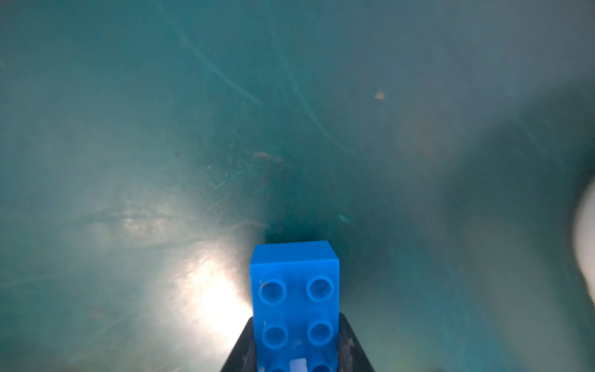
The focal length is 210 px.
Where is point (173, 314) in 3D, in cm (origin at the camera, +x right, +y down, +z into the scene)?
(-5.9, 5.1, 10.2)

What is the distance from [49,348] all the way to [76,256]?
1.96 inches

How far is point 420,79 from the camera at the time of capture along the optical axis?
89 millimetres

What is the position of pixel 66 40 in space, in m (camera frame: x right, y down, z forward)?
(-0.088, -0.059, 0.081)

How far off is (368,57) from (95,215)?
0.134m

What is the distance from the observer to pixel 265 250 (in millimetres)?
83

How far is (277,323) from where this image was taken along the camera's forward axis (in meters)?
0.073

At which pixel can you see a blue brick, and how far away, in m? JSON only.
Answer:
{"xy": [294, 290], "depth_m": 0.074}

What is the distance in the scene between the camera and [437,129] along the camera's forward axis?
0.093 m

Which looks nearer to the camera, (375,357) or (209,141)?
(209,141)

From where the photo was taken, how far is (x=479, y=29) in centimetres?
8.7

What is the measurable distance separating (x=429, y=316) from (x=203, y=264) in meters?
0.118

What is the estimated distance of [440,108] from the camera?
0.300ft

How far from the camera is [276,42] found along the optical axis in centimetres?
8.4

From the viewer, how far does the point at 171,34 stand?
0.270 ft

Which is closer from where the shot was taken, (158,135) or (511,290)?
(158,135)

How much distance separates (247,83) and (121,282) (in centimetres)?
10.3
